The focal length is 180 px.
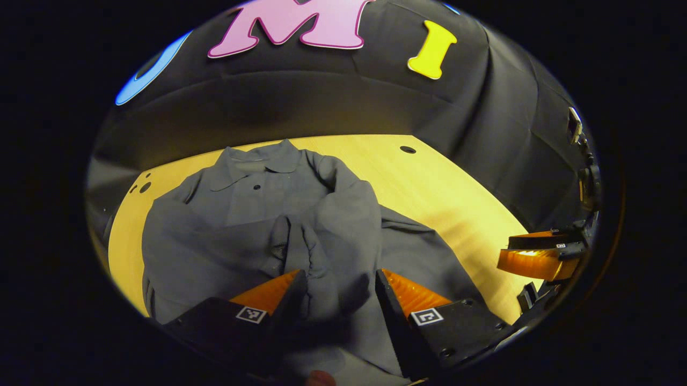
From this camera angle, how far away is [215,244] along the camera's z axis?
0.594 ft

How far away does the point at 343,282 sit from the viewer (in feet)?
0.533

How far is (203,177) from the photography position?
30.0 cm

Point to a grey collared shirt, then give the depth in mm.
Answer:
(257, 214), 247 mm

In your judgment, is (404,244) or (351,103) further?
(351,103)

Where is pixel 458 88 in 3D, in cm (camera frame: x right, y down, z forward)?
(43.8, -47.2, 41.3)

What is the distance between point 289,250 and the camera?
18.1 centimetres

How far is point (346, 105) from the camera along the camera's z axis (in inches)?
16.34

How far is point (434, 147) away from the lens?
0.622m

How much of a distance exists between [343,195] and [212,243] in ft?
0.682

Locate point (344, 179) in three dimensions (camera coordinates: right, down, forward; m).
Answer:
(0.001, -0.034, 0.281)

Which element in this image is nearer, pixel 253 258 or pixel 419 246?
pixel 253 258

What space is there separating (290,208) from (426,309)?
242 millimetres

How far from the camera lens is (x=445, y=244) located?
0.698ft

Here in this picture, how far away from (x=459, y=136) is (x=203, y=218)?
84.5cm

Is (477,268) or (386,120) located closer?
(477,268)

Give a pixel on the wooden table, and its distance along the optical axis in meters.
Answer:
[457,198], 0.332 meters

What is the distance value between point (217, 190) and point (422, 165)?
0.501m

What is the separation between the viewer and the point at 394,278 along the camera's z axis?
0.408 feet
